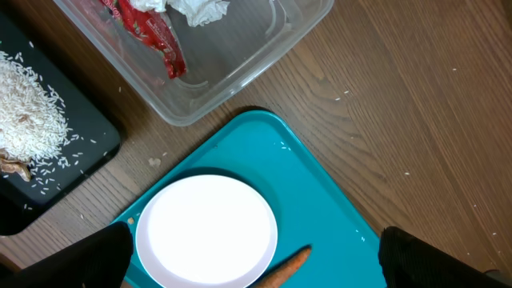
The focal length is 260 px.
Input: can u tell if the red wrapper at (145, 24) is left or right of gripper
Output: Left.
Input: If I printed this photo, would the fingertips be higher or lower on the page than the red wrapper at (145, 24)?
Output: Lower.
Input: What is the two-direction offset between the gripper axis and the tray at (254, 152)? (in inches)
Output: 0.1 in left / 3.5 in down.
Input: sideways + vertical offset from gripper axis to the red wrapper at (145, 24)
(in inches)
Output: 4.6 in left / 2.6 in up.
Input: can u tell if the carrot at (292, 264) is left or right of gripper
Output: Right.
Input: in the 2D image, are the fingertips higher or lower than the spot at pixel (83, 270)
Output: Higher.
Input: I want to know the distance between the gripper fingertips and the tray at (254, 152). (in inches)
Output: 10.0 in.
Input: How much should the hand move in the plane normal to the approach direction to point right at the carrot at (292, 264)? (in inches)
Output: 2.1 in right / 9.9 in down.
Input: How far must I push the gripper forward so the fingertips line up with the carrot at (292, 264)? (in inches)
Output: 7.6 in.
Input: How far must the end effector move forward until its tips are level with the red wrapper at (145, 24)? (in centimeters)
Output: 22.5 cm.
